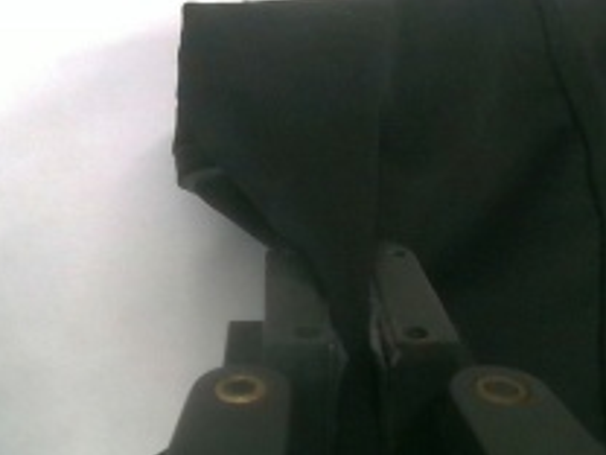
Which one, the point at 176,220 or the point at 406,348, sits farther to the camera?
the point at 176,220

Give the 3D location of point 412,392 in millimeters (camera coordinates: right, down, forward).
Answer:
(14, 21, 82)

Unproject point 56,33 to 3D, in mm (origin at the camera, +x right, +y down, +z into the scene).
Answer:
(-71, -55, 179)

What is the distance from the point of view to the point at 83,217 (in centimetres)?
16.3

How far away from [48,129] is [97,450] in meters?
0.09

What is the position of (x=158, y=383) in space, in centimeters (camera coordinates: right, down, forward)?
(-3.6, 3.8, 15.3)

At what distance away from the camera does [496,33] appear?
19.9 centimetres

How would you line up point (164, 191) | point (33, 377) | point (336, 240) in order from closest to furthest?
point (336, 240)
point (33, 377)
point (164, 191)

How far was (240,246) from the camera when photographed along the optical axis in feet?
0.56

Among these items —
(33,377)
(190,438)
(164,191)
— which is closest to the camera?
(190,438)

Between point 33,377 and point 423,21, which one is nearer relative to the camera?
point 33,377

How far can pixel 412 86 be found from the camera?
0.18m

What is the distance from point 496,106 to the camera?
7.57 inches

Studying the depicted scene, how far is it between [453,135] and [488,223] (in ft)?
0.09

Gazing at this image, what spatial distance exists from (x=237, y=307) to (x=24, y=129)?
2.95 inches

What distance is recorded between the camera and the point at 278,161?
0.12 m

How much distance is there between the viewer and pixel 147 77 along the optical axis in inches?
7.11

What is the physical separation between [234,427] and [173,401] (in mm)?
93

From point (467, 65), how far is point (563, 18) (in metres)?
0.04

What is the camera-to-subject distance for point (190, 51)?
0.14 meters

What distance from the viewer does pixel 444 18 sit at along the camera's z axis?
19.5 cm

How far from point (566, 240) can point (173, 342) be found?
0.385ft

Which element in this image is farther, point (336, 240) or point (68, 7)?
point (68, 7)
